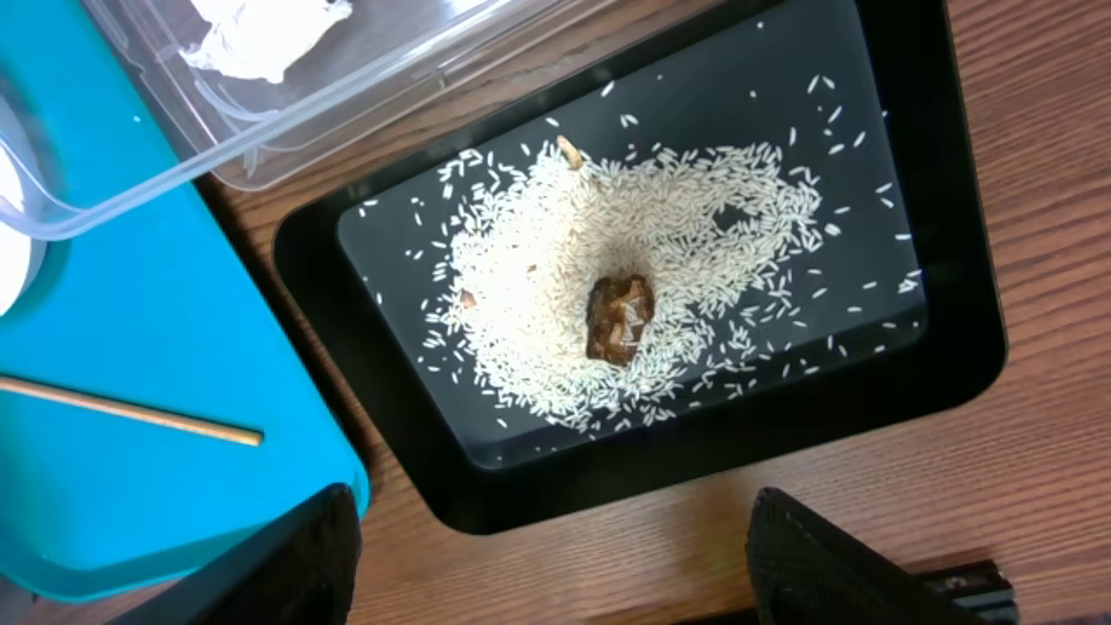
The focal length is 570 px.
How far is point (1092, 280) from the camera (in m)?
0.249
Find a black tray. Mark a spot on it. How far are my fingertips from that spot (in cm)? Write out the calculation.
Where the fingertips would meet: at (549, 517), depth ~ 9.5 cm
Black tray: at (499, 476), depth ~ 32.4 cm
Ahead = object depth - fingertip depth = 32.4 - 9.5 = 22.9 cm
Right of the fingertips ~ -2.9 cm
Down from the fingertips ~ 6.1 cm
Distance = sqrt(ahead**2 + right**2 + down**2) = sqrt(22.9**2 + (-2.9)**2 + 6.1**2) = 23.9 cm
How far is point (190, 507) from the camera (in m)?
0.365
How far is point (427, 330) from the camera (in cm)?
29.3
